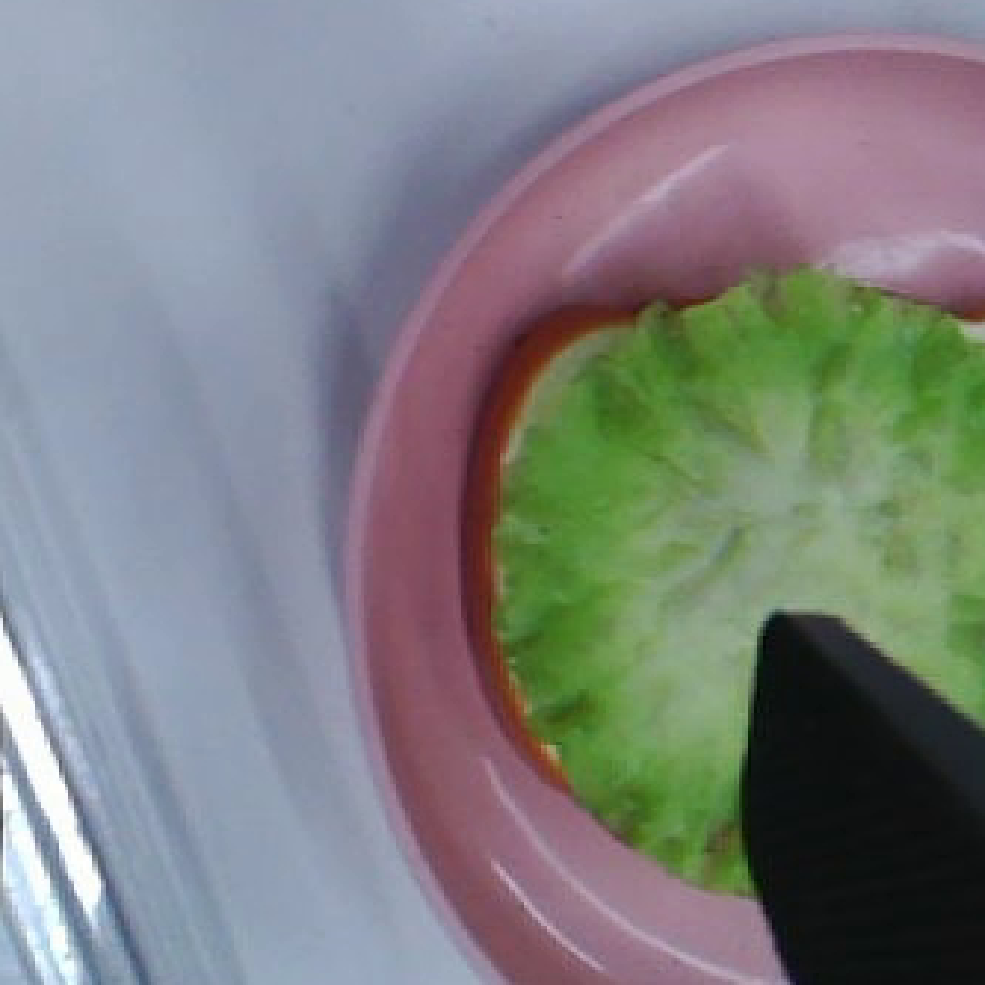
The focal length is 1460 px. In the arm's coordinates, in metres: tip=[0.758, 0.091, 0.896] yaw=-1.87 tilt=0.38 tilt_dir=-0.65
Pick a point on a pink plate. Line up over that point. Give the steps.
Pink plate: at (942, 170)
Spot straight below the gripper: (234, 491)
Offset right in the image ≈ 0.140 m
Offset up in the image ≈ 0.066 m
Image right, in the arm's axes = (cos(yaw), sin(yaw)) = (cos(-1.87), sin(-1.87)) = (-0.295, -0.956)
Image up, in the arm's axes = (-sin(yaw), cos(yaw)) = (0.956, -0.295)
Move = offset right × image right + offset up × image up = 0.140 × (-0.295, -0.956) + 0.066 × (0.956, -0.295) = (0.022, -0.153) m
New position = tip + move = (0.758, 0.091) + (0.022, -0.153) = (0.780, -0.062) m
Length of the move = √(0.022² + (-0.153)²) = 0.155 m
Lined up before the move (within 0.02 m)? 0.155 ≥ 0.02, so no
